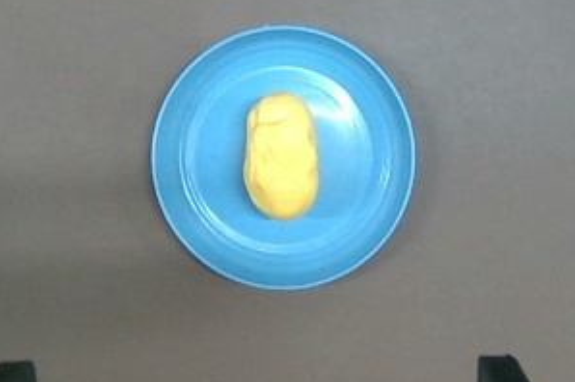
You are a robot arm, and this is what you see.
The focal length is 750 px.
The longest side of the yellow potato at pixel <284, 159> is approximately 8.9 centimeters.
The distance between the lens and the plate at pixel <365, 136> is 57.3 centimeters.
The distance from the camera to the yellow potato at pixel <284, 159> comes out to 52.1 centimeters.
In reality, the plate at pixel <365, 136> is 19.7 centimeters wide.
